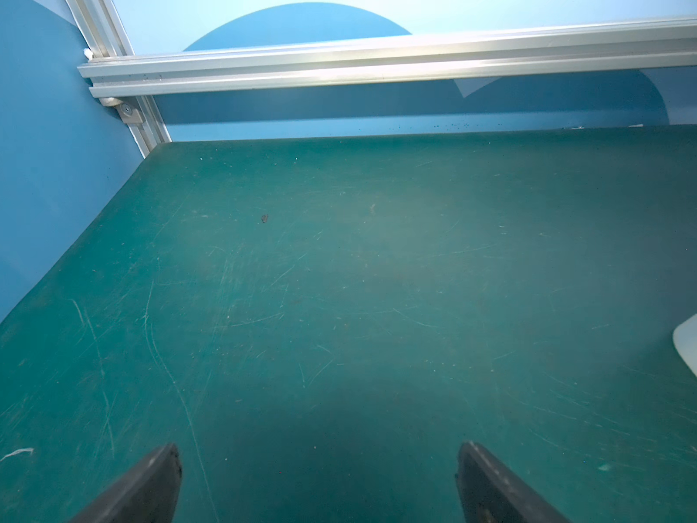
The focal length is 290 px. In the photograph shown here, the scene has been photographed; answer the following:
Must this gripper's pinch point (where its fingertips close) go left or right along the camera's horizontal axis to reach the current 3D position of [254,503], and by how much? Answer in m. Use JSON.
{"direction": "left", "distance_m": 0.035}

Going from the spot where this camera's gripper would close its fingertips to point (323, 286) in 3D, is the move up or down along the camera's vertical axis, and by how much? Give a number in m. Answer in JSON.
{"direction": "up", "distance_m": 0.038}

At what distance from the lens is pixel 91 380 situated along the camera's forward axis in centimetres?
16.6

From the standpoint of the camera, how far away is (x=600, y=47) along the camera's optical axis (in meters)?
0.307

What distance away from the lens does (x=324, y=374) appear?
0.173m

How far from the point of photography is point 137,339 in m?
0.186

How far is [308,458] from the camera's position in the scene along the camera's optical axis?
0.143 m

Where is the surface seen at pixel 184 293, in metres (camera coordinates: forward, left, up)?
(0.213, 0.128, -0.023)

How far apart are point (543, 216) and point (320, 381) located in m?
0.227

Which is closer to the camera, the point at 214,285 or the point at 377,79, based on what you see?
the point at 214,285

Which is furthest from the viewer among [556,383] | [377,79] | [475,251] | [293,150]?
[293,150]

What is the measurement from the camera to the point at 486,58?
1.020 ft

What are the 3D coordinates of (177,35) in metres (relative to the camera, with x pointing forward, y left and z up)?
(0.330, 0.197, 0.241)

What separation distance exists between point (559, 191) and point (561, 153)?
6.5 cm

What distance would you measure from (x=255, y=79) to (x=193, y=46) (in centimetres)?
10.0

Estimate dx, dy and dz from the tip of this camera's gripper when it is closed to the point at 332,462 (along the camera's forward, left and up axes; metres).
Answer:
(0.051, -0.001, -0.039)

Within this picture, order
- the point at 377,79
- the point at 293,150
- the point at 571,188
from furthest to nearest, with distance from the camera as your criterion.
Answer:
the point at 293,150 > the point at 377,79 > the point at 571,188

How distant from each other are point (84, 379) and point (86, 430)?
0.110 ft

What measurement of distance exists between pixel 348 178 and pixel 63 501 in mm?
300

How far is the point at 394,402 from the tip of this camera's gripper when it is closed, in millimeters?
81

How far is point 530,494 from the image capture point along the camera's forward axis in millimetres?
71

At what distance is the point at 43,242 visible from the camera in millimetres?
256

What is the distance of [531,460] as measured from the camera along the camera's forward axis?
0.482 feet

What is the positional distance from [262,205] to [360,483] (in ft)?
0.749

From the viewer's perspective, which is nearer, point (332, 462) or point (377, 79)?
point (332, 462)

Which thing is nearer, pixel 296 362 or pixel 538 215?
pixel 296 362

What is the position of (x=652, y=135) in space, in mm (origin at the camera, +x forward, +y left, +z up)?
(346, -311, 121)
